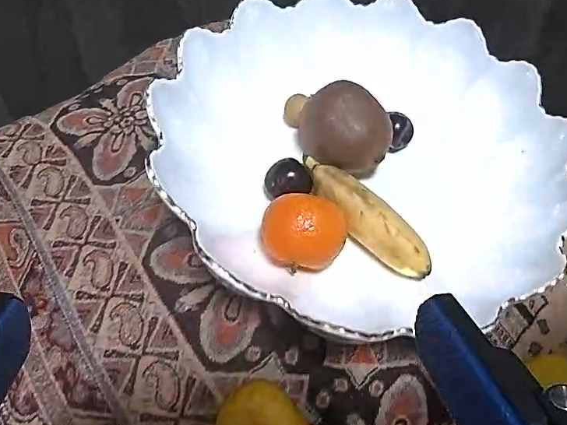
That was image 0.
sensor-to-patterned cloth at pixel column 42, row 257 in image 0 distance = 11 inches
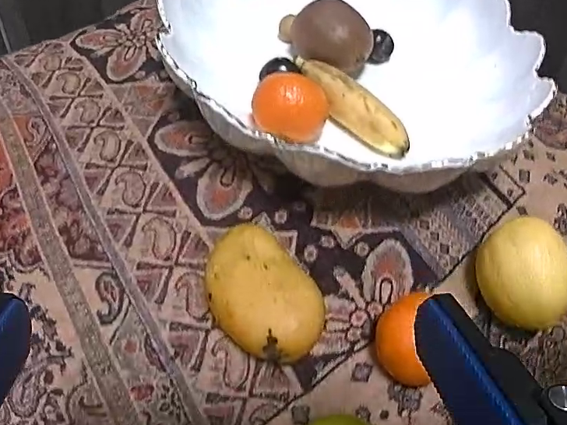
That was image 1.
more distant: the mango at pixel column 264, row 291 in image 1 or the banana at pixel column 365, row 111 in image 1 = the banana
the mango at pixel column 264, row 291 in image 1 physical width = 2 inches
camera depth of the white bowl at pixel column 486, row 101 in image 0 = 13 inches
